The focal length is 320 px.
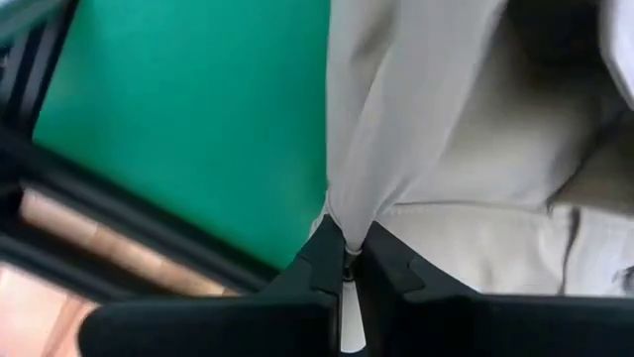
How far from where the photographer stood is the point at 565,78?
17.0 cm

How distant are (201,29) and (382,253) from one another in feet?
0.511

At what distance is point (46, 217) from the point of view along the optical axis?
195 mm

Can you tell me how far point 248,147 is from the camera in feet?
0.615

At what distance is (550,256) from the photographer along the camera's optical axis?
203 mm

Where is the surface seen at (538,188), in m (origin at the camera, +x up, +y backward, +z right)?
(-0.006, -0.191, 0.133)

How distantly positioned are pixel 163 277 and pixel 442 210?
182mm

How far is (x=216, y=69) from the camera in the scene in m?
0.175

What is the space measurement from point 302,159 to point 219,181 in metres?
0.052

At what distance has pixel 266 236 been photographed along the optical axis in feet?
0.668

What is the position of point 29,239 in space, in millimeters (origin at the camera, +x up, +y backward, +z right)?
(-36, -192, -174)

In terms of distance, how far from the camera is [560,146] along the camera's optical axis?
18.0cm

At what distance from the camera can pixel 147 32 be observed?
0.171 m

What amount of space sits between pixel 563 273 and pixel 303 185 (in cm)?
17.7

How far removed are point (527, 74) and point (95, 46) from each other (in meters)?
0.232

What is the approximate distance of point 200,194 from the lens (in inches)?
7.70

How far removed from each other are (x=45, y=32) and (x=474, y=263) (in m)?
0.278

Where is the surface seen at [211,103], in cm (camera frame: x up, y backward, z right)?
(4.3, -18.1, -5.9)
